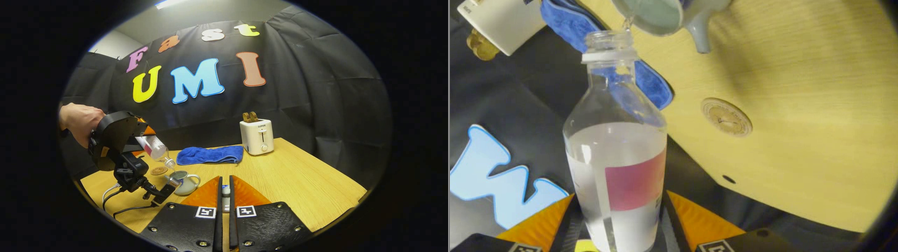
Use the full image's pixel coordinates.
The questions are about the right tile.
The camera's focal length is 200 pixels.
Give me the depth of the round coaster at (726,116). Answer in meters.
0.299 meters
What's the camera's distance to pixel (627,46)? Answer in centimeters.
9.3 centimeters
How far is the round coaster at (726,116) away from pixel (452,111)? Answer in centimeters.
63.7 centimeters
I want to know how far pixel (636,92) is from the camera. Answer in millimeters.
103 millimeters
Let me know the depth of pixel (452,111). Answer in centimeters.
26.4 centimeters
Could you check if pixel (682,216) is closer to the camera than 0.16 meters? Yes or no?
yes
